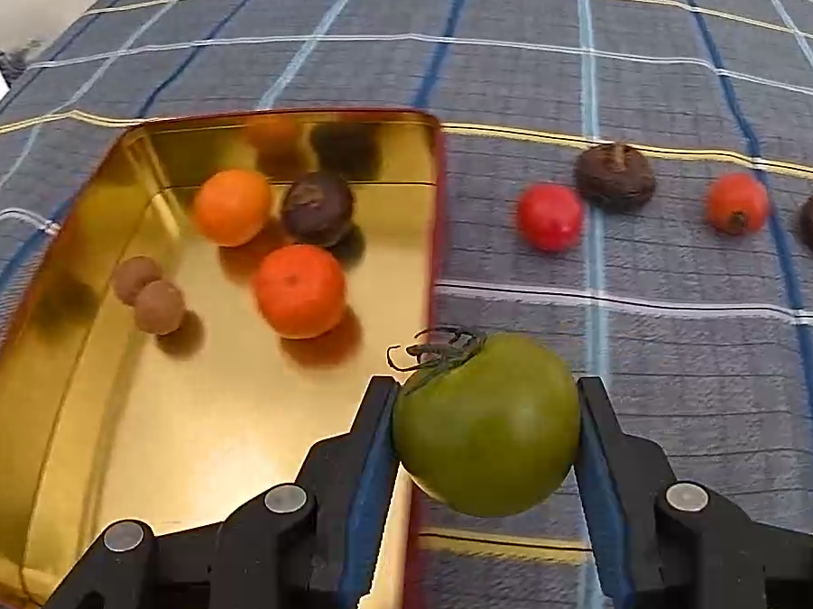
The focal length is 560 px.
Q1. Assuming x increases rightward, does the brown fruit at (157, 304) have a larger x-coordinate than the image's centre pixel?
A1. No

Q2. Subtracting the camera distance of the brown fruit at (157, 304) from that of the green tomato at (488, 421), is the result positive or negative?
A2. Negative

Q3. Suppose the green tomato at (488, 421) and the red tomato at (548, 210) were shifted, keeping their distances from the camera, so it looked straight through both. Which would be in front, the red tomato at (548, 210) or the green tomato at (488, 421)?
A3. The green tomato

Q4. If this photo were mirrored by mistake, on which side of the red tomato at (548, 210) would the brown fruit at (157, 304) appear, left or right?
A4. Right

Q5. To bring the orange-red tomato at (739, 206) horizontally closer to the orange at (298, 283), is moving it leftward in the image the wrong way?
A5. No

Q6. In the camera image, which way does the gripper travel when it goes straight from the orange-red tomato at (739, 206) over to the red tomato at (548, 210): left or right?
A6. Left

